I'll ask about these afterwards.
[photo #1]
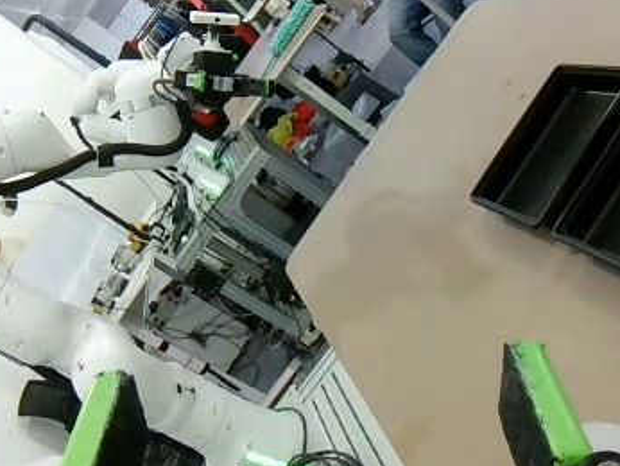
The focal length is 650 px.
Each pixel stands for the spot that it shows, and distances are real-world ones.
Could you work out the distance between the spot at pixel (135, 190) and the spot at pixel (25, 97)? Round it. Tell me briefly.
About 4 ft apart.
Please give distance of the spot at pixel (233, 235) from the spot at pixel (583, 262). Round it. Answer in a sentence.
My estimate is 8 ft.
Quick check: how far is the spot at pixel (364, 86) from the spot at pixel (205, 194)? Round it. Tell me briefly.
Straight line: 4 ft.
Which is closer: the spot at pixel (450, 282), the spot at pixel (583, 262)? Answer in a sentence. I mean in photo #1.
The spot at pixel (583, 262) is closer.
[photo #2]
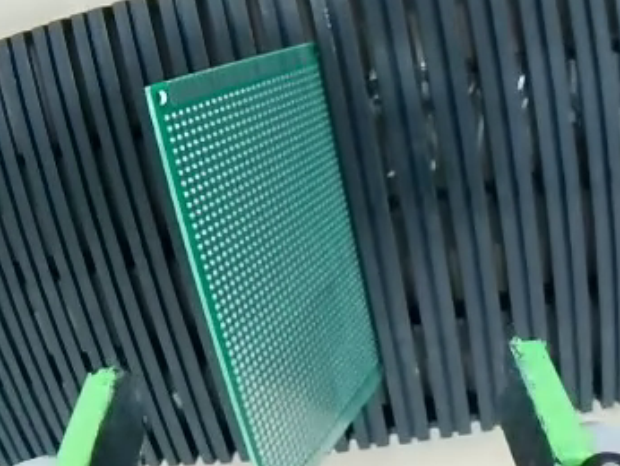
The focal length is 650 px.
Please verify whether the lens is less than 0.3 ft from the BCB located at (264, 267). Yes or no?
no
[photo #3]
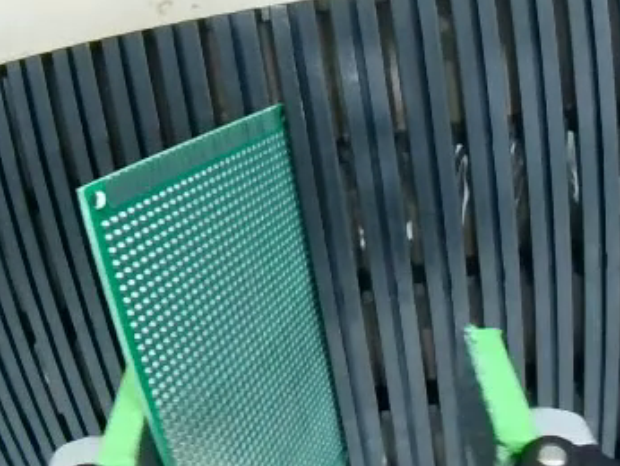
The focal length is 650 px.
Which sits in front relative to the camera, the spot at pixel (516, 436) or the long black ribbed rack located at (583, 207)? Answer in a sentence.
The spot at pixel (516, 436) is in front.
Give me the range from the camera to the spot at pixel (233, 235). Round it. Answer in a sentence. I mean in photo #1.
That's 9 ft.
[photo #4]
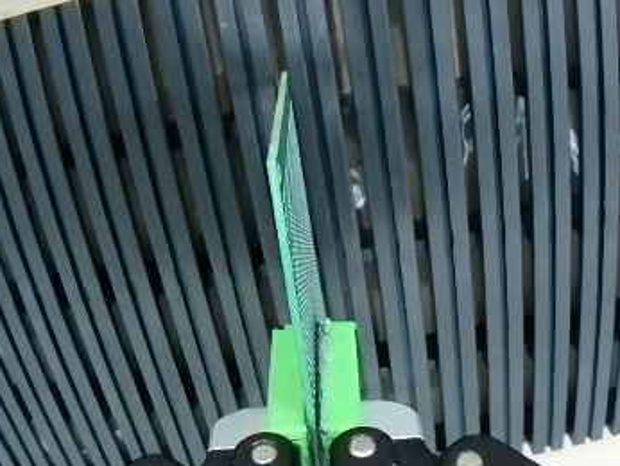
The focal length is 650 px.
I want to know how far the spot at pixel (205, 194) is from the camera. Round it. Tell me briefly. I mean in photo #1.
9 ft or so.
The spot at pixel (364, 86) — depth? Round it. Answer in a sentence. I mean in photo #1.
The spot at pixel (364, 86) sits about 11 ft away.
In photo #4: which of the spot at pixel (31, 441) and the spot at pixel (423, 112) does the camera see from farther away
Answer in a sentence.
The spot at pixel (31, 441), it's more distant.
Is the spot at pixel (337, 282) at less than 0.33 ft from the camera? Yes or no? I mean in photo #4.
no
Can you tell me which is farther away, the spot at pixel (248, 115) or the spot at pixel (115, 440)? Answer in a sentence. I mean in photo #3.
The spot at pixel (248, 115) is further.
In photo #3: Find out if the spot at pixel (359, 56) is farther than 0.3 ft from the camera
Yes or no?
yes
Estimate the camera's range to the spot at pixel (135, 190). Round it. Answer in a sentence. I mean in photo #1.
It's roughly 11 ft from the lens.
